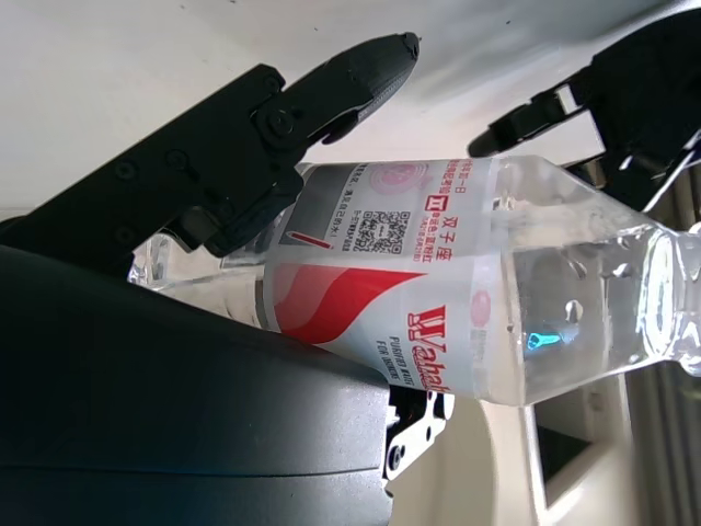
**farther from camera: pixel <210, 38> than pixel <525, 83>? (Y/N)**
N

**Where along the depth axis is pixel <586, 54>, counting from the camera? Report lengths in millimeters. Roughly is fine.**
Pixel <586, 54> is at a depth of 270 millimetres.

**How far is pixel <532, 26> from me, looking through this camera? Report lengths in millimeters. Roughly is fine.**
From the look of it, pixel <532, 26> is 226 millimetres from the camera.

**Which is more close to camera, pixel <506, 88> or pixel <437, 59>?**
Between pixel <506, 88> and pixel <437, 59>, the lens is nearest to pixel <437, 59>.

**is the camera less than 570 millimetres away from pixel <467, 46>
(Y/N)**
Y

